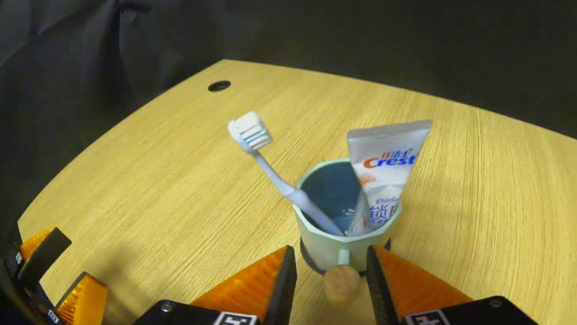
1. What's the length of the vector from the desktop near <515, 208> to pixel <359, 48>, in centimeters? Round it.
35
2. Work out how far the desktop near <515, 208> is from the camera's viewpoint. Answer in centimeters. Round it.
20
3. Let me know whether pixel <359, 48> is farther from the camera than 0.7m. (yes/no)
No.
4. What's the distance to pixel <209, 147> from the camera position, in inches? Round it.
14
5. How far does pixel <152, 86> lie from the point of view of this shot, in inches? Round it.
24
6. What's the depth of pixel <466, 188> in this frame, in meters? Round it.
0.23
